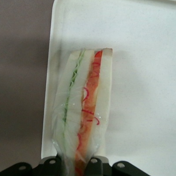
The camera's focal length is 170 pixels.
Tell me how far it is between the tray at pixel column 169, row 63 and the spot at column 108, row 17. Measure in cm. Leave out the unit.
9.2

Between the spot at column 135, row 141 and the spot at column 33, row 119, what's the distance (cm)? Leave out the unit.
14.9

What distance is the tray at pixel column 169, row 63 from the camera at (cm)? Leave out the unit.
20.0

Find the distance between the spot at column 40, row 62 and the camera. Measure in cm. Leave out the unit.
22.0

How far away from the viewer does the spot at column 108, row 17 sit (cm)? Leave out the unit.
19.2

